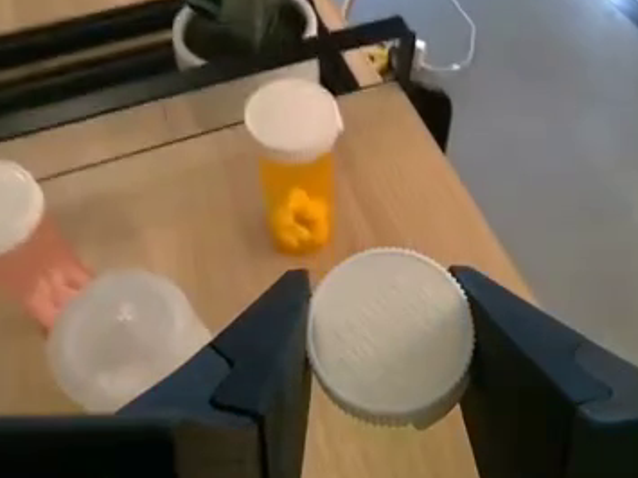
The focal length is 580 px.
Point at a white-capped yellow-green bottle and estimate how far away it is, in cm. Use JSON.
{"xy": [389, 335], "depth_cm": 8.8}
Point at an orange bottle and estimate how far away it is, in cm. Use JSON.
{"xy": [293, 168], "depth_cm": 16.6}
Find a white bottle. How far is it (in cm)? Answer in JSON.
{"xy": [123, 335], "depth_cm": 12.5}
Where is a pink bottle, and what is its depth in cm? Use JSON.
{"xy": [13, 236], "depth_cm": 14.3}
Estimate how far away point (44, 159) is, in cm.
23.1
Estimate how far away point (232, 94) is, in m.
0.25
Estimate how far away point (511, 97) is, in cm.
160.6
